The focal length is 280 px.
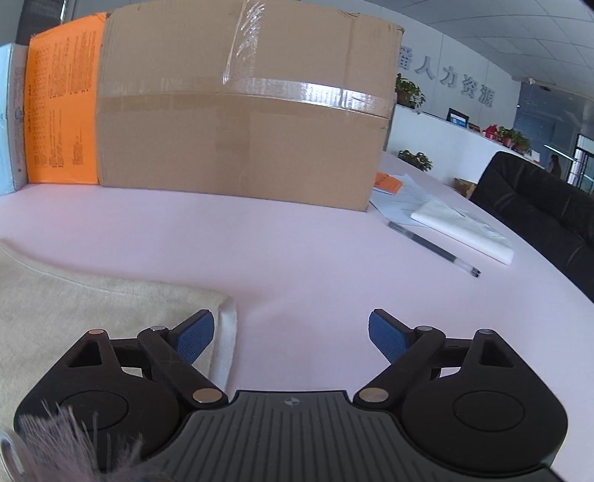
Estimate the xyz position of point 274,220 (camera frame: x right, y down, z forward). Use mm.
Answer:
(-28, -25, 348)

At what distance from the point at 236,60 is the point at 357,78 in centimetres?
16.0

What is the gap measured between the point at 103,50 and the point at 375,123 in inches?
16.18

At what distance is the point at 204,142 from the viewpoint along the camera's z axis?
1.159ft

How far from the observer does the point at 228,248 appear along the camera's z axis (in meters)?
0.28

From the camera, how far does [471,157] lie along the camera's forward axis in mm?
2762

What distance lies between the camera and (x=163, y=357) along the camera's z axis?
7.0cm

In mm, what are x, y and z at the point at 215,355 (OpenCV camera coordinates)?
(-50, 71, 160)

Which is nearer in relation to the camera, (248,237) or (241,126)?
(248,237)

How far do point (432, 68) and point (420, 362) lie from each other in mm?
5183

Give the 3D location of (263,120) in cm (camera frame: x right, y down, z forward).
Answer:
(-4.3, -15.8, 34.5)

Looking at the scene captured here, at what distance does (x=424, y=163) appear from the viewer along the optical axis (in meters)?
2.60

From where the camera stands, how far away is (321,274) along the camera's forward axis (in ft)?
0.86

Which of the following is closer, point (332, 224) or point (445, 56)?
point (332, 224)

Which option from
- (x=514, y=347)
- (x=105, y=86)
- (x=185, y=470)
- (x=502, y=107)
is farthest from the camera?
(x=502, y=107)

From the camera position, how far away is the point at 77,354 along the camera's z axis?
6.3 centimetres

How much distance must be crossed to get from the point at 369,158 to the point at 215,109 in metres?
0.22

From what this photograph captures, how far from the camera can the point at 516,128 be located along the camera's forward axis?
4.16 meters

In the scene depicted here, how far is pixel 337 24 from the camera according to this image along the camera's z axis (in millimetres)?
286

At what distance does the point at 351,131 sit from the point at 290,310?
26.1cm

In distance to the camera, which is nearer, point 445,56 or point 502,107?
point 445,56

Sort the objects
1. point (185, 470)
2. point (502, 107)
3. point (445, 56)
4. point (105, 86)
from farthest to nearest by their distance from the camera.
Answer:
1. point (502, 107)
2. point (445, 56)
3. point (105, 86)
4. point (185, 470)

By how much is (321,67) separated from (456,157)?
3.15 metres
